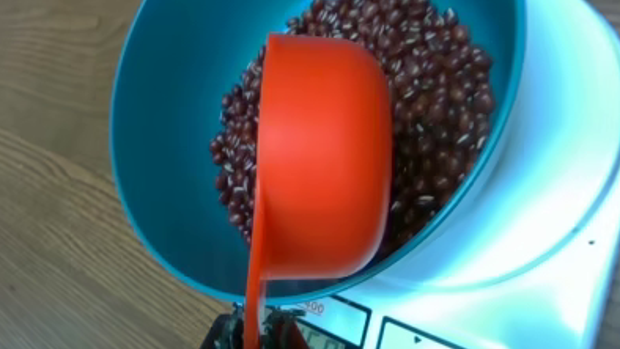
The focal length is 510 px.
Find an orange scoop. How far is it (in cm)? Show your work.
Location: (323, 187)
Endpoints: (255, 203), (386, 212)
Apparent size = √((386 − 255)² + (212 − 203)²) = 131 px
True size ≈ 2.9 cm
Distance = focal length × true size / apparent size = 510 × 2.9 / 131 = 11.3 cm
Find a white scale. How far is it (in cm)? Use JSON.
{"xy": [452, 343], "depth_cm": 20.1}
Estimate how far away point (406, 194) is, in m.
0.19
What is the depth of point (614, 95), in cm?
18.0
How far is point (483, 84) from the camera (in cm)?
19.0
